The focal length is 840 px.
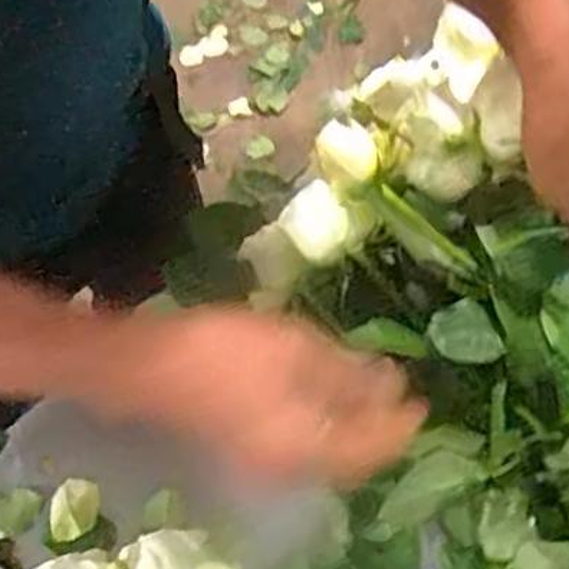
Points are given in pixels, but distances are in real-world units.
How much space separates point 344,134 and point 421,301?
112 millimetres

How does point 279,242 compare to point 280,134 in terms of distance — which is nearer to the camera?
point 279,242

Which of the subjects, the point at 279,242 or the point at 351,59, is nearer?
the point at 279,242

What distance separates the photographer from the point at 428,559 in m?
0.529

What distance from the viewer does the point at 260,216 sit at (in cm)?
57.7

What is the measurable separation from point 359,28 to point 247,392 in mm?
1178

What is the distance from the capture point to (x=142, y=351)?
0.414m

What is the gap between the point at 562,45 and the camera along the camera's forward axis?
429mm

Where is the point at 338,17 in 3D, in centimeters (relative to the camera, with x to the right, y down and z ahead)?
(9.3, -46.3, 146.4)

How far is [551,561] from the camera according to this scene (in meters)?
0.485

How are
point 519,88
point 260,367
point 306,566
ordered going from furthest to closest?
point 306,566
point 519,88
point 260,367

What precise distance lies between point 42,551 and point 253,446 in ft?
0.651

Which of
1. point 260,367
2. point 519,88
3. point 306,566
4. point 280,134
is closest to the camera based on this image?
point 260,367

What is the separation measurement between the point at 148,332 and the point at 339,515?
0.186 m

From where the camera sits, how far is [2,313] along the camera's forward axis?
41.4cm

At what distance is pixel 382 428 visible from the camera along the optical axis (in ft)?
1.338

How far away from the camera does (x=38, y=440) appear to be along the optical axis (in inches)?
21.07

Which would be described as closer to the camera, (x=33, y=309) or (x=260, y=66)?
(x=33, y=309)

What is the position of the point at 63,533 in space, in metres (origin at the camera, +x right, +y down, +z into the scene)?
(-0.134, 0.152, 0.513)

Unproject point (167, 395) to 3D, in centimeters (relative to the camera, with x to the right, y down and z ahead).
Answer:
(-5.6, 5.3, 40.0)

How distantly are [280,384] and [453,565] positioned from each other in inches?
8.14

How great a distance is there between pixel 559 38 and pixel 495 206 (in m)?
0.115

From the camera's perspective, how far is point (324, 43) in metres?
1.450
